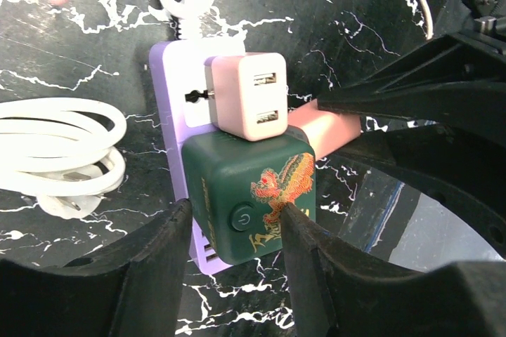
Prompt: Which one, the green adapter at (247, 177) or the purple power strip at (179, 56), is closer to the gripper's fingertips?
Response: green adapter

Prompt: The plug at (247, 89) needs to end up where the purple power strip at (179, 56) is; how far left/right, up/down and forward/back should it go by the camera's axes? Give it in cm. Count left and up and forward as positive.
Response: [3.6, 2.4, 2.2]

